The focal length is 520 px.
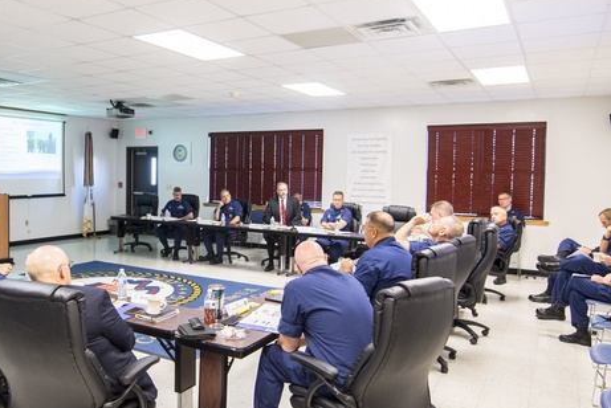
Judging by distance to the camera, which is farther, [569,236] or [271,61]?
[569,236]

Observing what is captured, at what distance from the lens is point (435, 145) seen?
9.35m

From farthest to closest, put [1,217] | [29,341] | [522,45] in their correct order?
[1,217] → [522,45] → [29,341]

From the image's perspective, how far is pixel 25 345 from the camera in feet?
6.65

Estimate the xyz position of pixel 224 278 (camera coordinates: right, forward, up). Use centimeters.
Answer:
(-125, 748, -109)

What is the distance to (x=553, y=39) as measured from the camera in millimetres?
4832

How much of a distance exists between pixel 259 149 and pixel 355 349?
8354 mm

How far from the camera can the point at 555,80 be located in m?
6.93

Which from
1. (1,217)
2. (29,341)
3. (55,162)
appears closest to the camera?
(29,341)

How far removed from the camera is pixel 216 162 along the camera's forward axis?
11.1 meters

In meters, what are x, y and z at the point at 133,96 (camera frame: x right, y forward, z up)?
(-2.87, 8.02, 1.77)

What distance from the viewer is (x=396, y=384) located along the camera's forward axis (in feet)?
8.32

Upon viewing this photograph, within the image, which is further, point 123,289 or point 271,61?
point 271,61

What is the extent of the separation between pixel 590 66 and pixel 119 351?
5834 mm

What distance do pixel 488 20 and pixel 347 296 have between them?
8.99ft

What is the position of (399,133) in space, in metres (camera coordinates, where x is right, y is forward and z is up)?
(1.56, 9.58, 1.29)

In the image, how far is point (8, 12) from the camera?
366 centimetres

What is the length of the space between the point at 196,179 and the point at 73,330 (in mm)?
9549

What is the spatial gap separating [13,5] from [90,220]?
8107mm

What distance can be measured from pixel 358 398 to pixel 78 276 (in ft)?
18.2

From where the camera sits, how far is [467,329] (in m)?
5.34

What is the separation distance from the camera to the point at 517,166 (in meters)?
8.94

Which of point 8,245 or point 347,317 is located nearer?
point 347,317
